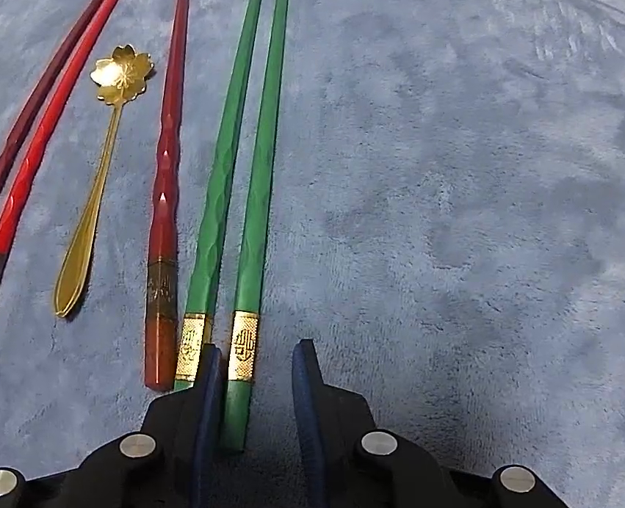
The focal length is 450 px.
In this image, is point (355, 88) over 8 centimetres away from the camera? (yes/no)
Yes
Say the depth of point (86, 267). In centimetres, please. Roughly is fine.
About 14 centimetres
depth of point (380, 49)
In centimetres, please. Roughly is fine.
About 18 centimetres
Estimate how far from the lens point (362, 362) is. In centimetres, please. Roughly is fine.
About 12 centimetres
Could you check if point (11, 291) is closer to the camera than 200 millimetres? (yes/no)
Yes
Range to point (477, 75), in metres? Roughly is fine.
About 0.17 metres
